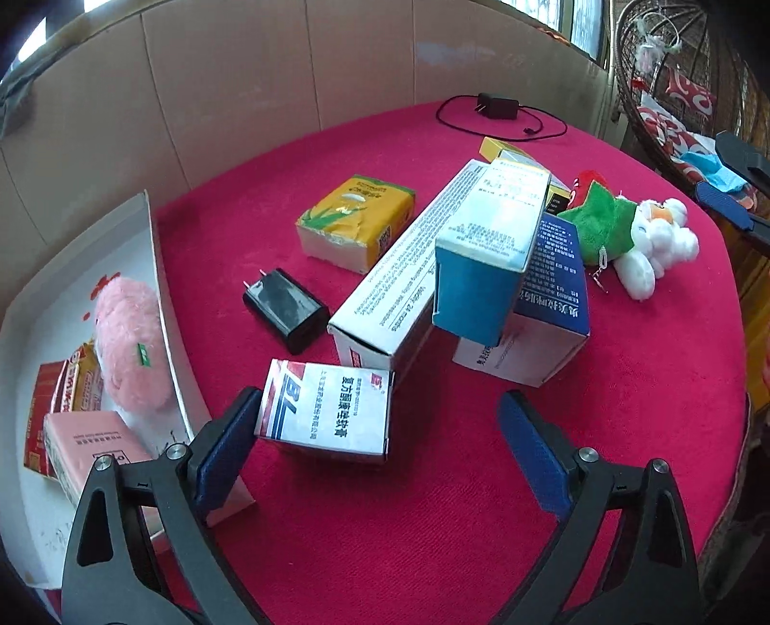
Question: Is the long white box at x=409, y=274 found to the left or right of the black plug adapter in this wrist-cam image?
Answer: right

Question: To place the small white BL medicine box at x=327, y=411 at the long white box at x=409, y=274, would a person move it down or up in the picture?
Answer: up

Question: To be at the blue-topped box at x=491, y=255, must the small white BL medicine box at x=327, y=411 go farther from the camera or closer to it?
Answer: closer

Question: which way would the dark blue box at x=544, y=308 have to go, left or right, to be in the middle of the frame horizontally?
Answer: left

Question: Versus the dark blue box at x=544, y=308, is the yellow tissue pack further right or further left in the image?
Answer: left

